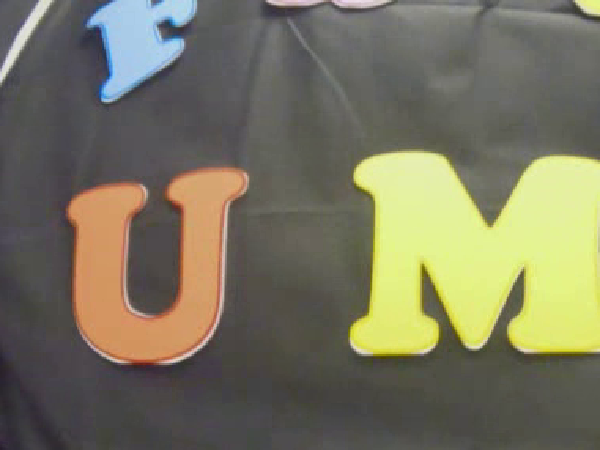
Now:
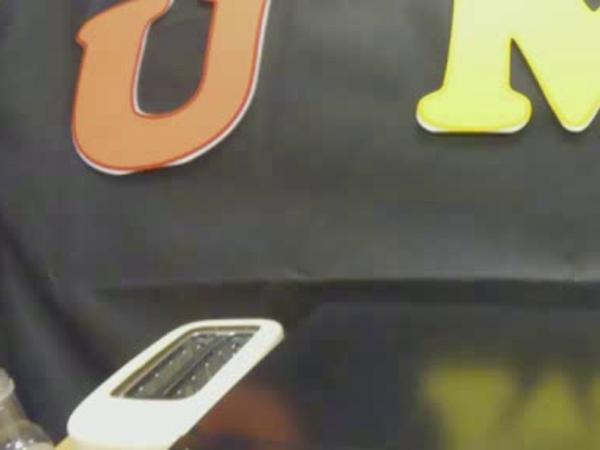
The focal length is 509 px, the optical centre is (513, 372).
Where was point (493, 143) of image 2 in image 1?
[411, 362]
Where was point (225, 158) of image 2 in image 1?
[203, 361]
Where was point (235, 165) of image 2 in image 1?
[211, 367]
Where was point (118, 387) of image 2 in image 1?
out of view
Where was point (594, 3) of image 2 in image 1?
[491, 218]
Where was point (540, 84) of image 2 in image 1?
[445, 307]
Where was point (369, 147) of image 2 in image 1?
[316, 359]
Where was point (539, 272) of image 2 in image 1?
out of view
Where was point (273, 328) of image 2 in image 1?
out of view
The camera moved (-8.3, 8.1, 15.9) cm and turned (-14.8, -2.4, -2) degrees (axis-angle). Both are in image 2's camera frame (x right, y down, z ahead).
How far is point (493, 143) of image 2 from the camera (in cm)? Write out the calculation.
Same point in image 1: (411, 362)
Lens distortion: too large to triangulate
Depth by eye: about 46.8 cm
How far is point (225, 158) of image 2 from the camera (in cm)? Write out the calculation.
Same point in image 1: (203, 361)
Lens distortion: too large to triangulate
Depth by eye: about 43.5 cm
